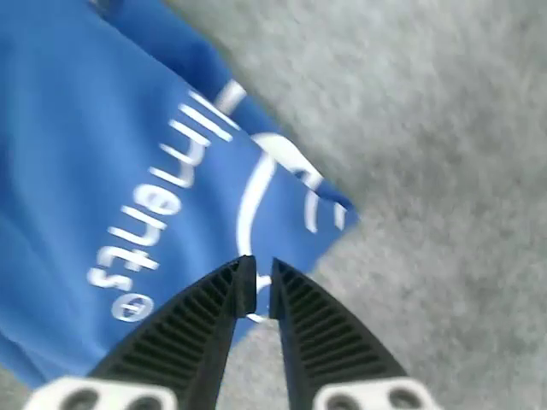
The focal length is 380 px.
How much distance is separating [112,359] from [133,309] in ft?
0.319

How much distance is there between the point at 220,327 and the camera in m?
0.099

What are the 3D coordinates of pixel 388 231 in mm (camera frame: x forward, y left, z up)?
(179, -49, -12)

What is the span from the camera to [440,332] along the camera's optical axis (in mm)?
195

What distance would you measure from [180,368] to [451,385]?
17.6cm

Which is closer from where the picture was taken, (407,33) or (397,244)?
(407,33)

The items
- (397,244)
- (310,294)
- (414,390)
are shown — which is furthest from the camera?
(397,244)

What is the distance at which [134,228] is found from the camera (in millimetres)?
164

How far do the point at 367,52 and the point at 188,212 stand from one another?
3.91 inches

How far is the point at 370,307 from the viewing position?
190 millimetres

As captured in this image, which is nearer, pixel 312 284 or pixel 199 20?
pixel 312 284

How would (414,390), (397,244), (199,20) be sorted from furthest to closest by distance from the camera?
1. (397,244)
2. (199,20)
3. (414,390)

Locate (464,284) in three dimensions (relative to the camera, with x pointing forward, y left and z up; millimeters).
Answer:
(188, -88, -39)

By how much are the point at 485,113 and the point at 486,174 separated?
2.7 centimetres

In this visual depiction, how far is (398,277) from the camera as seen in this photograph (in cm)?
18.6

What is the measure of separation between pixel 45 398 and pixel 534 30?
0.200 m

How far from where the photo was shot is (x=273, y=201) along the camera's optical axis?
0.167 meters

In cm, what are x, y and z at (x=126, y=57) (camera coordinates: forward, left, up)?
(14.9, 6.0, 5.7)

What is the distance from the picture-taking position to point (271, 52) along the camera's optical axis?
156 millimetres

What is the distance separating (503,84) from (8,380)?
0.275m

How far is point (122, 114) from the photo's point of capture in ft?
0.501

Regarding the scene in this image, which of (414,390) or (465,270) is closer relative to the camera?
(414,390)

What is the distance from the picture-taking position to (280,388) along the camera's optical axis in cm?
20.4
